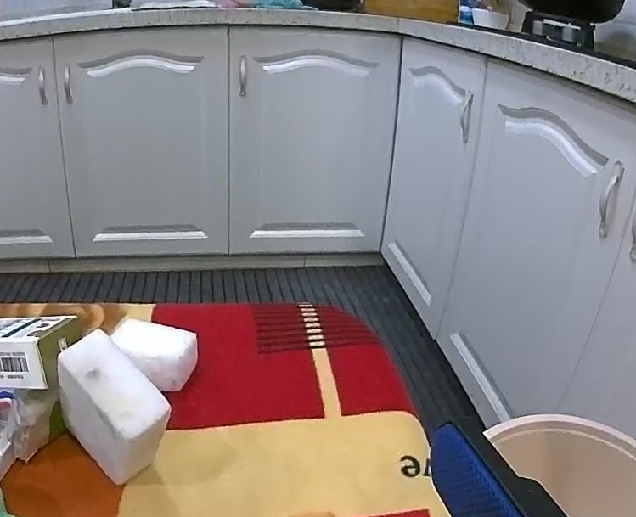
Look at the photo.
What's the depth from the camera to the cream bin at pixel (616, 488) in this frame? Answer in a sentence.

The distance between the lens and the cream bin at pixel (616, 488) is 0.430 meters.

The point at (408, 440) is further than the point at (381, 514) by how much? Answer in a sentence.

The camera's distance to the point at (408, 440) is greater than its distance to the point at (381, 514) by 0.056 meters.

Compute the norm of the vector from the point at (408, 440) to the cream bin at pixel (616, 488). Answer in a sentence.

Measured in 3D, the distance from the point at (408, 440) to the cream bin at pixel (616, 488) is 0.287 meters.

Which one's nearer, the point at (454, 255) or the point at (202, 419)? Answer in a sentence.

Between the point at (454, 255) and the point at (202, 419), the one closer to the camera is the point at (202, 419).

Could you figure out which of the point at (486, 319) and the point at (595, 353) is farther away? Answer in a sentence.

Of the point at (486, 319) and the point at (595, 353), the more distant from the viewpoint is the point at (486, 319).

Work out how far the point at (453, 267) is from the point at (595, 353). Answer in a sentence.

A string stretched from the point at (453, 267) to the point at (595, 353) would measure 0.499 meters.

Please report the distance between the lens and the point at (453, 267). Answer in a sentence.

Judging by eye, the point at (453, 267) is 1.156 meters from the camera.

